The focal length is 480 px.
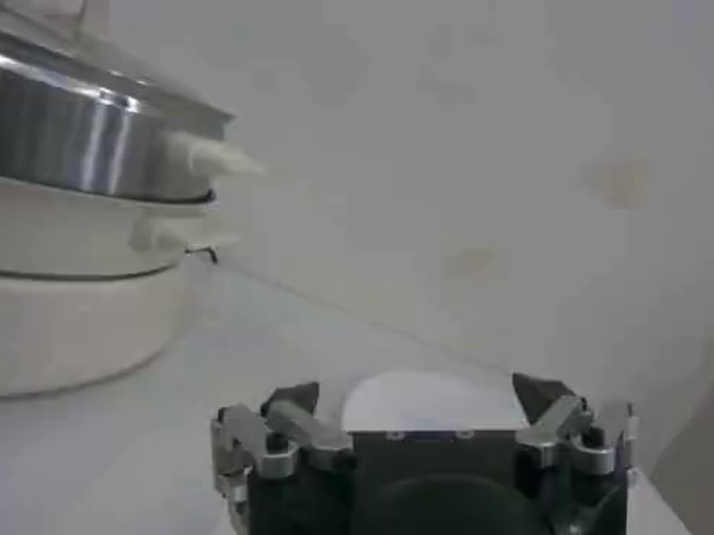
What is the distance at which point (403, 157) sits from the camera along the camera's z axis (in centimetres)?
67.1

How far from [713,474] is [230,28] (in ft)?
3.18

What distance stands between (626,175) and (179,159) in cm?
56.7

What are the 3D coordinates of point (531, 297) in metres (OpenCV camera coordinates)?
(0.253, 0.043, 0.669)

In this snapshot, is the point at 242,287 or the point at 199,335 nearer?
the point at 199,335

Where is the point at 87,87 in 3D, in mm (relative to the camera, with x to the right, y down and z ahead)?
(-153, -103, 283)

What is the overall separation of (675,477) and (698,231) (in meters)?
0.37

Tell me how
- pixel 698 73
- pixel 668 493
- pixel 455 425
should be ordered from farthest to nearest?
pixel 668 493
pixel 698 73
pixel 455 425

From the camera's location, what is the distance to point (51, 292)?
0.31 metres

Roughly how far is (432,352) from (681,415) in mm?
386

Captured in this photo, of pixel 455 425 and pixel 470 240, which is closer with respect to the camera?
pixel 455 425

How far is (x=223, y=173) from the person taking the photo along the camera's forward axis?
0.34m

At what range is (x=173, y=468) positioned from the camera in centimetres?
31.5

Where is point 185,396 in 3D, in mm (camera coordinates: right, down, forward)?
(-138, 104, 394)

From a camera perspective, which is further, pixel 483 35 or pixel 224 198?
pixel 224 198

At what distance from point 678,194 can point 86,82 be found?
26.60 inches

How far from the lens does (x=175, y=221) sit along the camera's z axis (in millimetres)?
344

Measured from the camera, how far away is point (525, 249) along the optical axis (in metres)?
0.66

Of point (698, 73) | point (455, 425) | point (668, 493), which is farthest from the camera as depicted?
point (668, 493)

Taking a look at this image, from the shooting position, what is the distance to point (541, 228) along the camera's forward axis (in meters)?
0.65

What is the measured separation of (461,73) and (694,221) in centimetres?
37.9

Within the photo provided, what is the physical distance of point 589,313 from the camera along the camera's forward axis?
0.66m

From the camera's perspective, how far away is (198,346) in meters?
0.48
